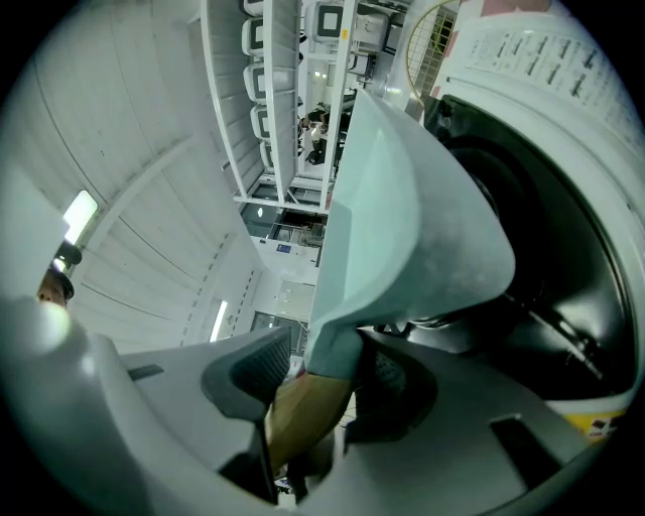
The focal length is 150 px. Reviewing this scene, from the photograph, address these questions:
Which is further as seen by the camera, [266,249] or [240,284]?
[266,249]

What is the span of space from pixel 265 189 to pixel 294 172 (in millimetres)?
4018

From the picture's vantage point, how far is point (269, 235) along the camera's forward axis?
4.748 metres

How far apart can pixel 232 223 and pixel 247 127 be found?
1.939 meters

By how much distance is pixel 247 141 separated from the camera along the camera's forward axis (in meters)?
1.252

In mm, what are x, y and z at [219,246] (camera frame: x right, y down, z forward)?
(-1871, -186, 2505)

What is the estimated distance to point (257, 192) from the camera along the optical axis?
508.2 centimetres

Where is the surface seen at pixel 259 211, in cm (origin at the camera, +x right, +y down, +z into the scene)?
(-222.7, -163.0, 516.8)

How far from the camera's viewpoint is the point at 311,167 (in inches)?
76.57

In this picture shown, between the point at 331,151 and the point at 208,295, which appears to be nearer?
the point at 331,151

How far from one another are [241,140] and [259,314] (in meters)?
4.035

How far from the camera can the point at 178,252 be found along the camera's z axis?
1.640 metres

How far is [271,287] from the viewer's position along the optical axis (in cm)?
403.8

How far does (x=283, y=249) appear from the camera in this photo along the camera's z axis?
174.40 inches

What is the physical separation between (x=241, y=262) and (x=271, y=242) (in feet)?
4.684

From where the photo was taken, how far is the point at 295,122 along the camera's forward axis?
1249mm

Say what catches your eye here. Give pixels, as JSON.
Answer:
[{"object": "wooden handle", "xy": [299, 415]}]
